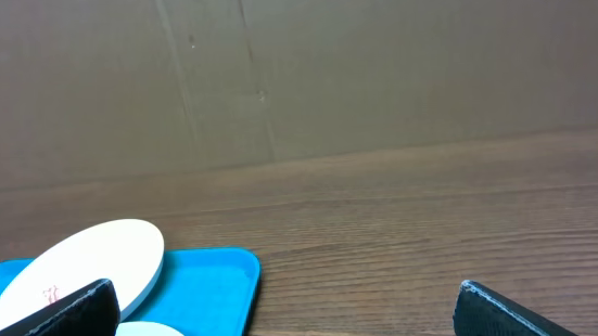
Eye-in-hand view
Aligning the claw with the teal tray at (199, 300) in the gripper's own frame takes 89mm left and 202mm down.
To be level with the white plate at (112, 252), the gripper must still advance 289mm.
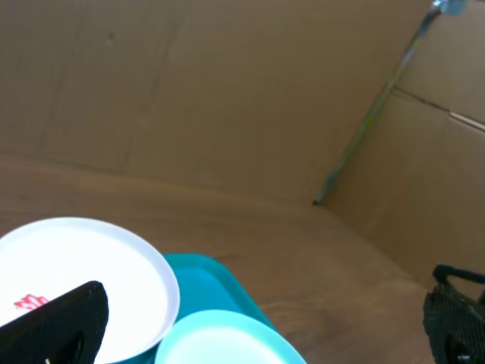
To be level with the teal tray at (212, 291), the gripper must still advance 268mm.
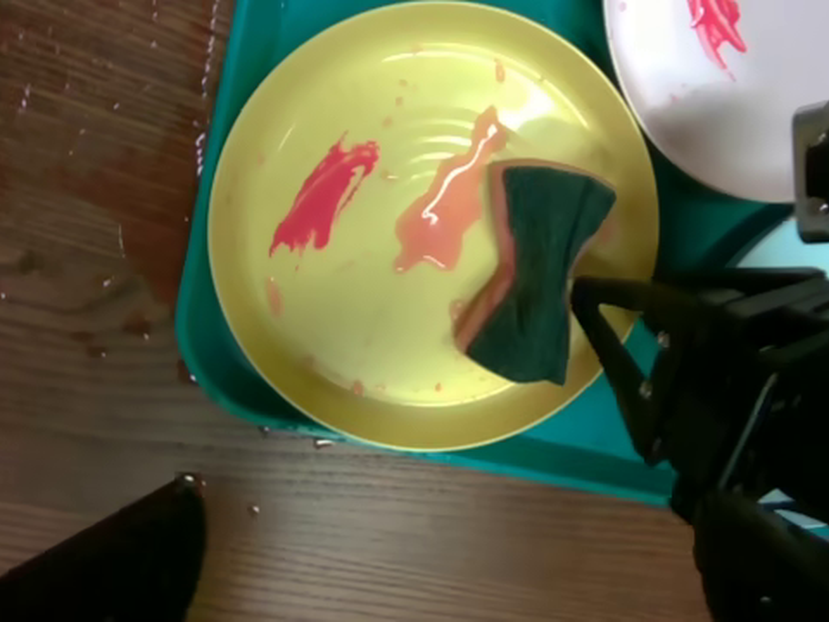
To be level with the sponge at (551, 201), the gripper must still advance 154mm.
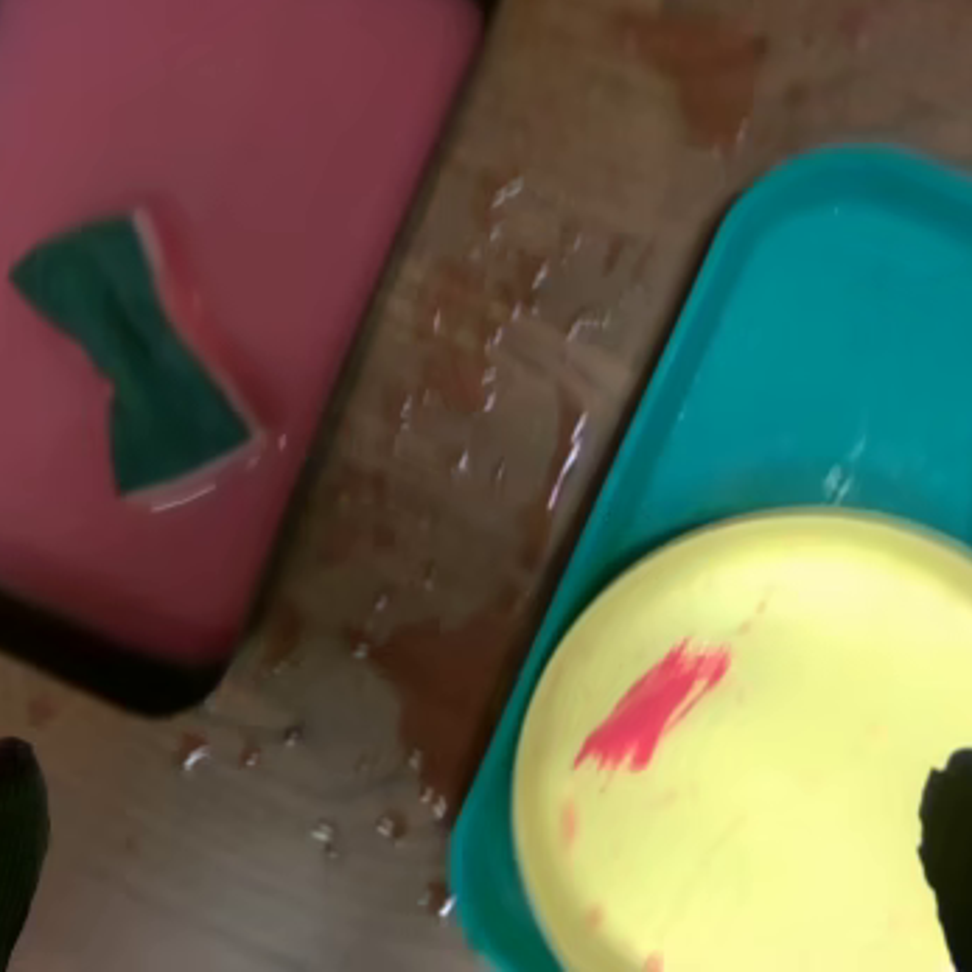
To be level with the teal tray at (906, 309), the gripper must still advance 224mm.
